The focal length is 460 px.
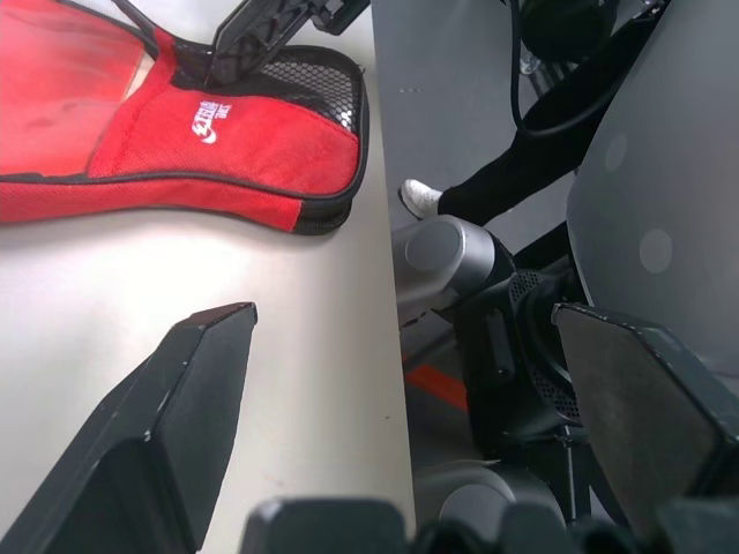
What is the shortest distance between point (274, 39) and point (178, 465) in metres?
0.265

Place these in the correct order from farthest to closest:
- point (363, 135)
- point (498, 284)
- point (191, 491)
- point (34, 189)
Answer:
point (498, 284)
point (363, 135)
point (34, 189)
point (191, 491)

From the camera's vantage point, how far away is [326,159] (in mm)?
260

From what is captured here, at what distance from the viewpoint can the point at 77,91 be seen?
9.43 inches

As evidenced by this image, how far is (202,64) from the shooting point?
0.867ft

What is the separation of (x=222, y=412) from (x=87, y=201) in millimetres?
176

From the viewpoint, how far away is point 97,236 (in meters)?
0.218

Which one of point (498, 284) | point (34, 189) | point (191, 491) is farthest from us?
point (498, 284)

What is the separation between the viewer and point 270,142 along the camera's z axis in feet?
0.826

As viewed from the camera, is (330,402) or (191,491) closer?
(191,491)

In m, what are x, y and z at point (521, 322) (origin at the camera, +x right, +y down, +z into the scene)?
(0.124, 0.034, 0.374)

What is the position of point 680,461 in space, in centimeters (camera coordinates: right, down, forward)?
(4.4, 2.6, 6.5)

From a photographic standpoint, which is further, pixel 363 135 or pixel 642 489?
pixel 363 135

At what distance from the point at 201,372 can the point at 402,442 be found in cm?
17.7

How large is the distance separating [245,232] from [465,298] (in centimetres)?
26.4

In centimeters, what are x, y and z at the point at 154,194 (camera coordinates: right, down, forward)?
(-10.5, -4.3, 22.0)

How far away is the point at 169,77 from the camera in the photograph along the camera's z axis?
0.864ft

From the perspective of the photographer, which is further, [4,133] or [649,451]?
[4,133]

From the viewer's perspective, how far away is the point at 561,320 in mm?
104

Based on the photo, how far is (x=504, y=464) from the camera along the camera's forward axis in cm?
34.9

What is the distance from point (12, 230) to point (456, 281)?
1.140 feet

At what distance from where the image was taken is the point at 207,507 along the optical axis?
0.236ft

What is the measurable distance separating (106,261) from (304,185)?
0.104 metres
